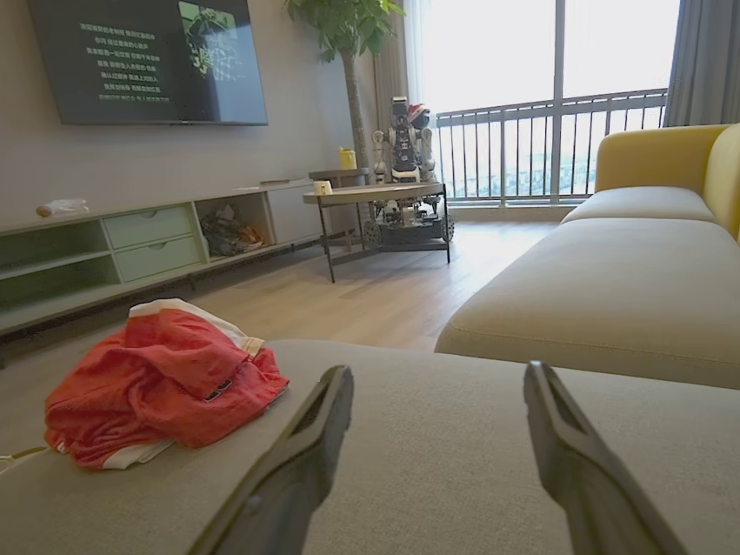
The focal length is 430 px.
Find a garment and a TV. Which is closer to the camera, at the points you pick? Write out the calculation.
Garment: at (166, 382), depth: about 38.1 cm
TV: at (147, 51), depth: about 200.2 cm
Compare the depths: 38.1 < 200.2
Closer to the camera: garment
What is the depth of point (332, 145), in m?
3.243
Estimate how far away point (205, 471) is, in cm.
35.0
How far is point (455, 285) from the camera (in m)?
2.052
